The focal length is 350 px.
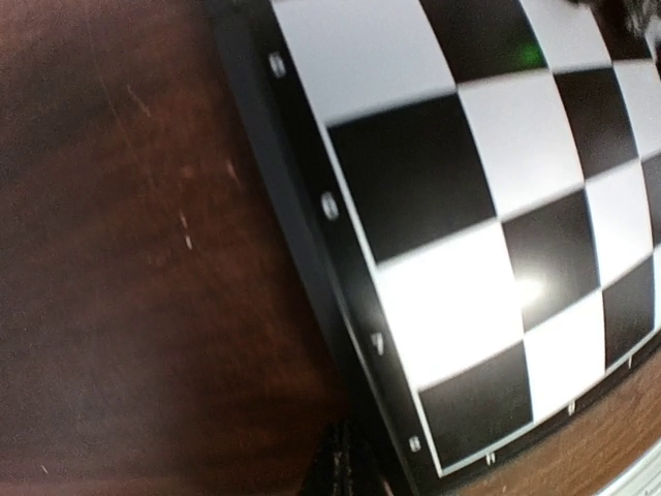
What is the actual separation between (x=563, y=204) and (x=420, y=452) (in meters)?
0.075

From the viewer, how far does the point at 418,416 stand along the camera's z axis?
3.14 inches

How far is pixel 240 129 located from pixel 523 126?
0.228 ft

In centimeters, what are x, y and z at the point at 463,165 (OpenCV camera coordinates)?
(2.7, -2.0, 7.2)

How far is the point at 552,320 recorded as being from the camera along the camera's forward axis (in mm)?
82

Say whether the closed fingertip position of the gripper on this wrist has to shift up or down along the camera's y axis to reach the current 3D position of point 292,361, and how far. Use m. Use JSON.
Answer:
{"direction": "up", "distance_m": 0.026}

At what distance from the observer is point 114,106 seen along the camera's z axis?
73 millimetres

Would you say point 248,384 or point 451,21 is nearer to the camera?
point 451,21

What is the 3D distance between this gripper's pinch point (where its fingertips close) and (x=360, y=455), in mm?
20

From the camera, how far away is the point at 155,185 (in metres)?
0.078

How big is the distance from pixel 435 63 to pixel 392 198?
33mm

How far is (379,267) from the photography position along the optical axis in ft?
0.238

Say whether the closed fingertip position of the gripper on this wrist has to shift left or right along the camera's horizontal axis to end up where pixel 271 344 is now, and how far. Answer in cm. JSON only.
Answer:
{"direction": "left", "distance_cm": 1.9}

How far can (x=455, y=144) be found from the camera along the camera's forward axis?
71 millimetres

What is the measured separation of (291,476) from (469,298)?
0.077 meters

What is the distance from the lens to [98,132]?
7.3cm

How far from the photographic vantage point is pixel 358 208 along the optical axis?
70 mm

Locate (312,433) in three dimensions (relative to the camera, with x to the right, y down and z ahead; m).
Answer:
(-0.008, 0.051, 0.093)

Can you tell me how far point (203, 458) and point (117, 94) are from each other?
0.108m

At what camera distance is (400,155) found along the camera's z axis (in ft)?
0.229

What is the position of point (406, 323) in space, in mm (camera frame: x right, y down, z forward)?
(15, 15, 75)

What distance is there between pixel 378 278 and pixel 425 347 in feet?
0.067

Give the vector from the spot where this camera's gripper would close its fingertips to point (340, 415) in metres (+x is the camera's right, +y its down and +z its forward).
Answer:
(-0.001, -0.008, 0.001)
